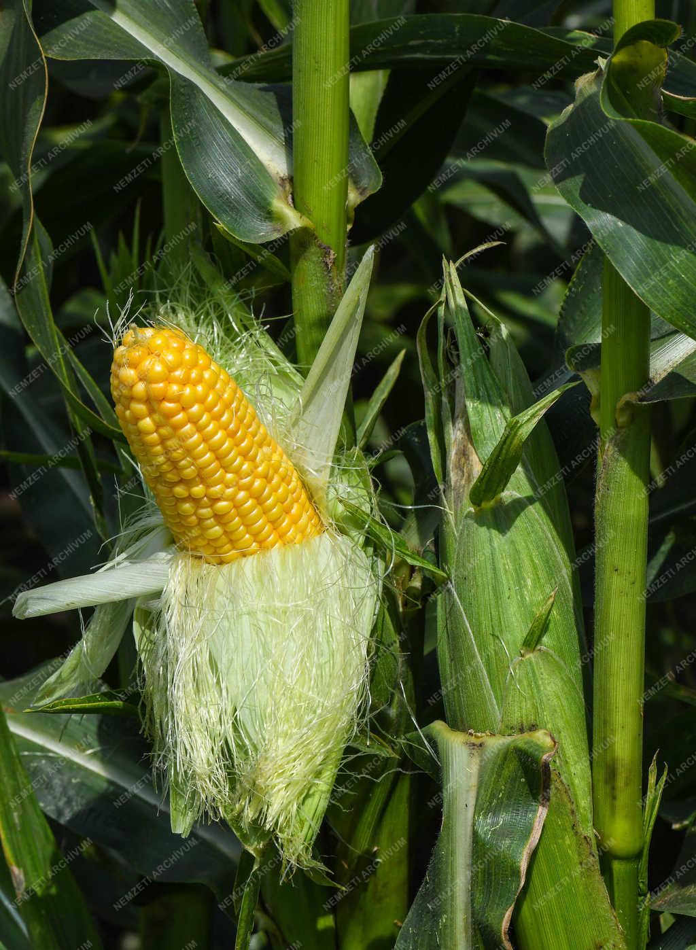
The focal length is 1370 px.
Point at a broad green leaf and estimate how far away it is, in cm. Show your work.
Pixel: (442, 47)
Edge pixels: (223, 71), (593, 39)
Size in the image = √((593 - 223)² + (71 - 39)²) = 371 px
Actual size ≈ 14.3 cm
Depth = focal length × actual size / size in the image = 1370 × 14.3 / 371 = 52.8 cm
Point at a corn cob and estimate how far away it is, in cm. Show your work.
Pixel: (204, 450)
Edge pixels: (124, 334), (271, 547)
Size in the image = √((271 - 124)² + (547 - 334)²) = 259 px
Actual size ≈ 8.3 cm
Depth = focal length × actual size / size in the image = 1370 × 8.3 / 259 = 43.9 cm
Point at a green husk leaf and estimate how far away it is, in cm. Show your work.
Pixel: (331, 383)
Edge pixels: (316, 499), (371, 248)
Size in the image = √((371 - 316)² + (499 - 248)²) = 257 px
Actual size ≈ 8.8 cm
Depth = focal length × actual size / size in the image = 1370 × 8.8 / 257 = 46.9 cm
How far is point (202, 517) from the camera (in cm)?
45.1
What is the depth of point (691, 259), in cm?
42.2
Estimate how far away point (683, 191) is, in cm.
42.3
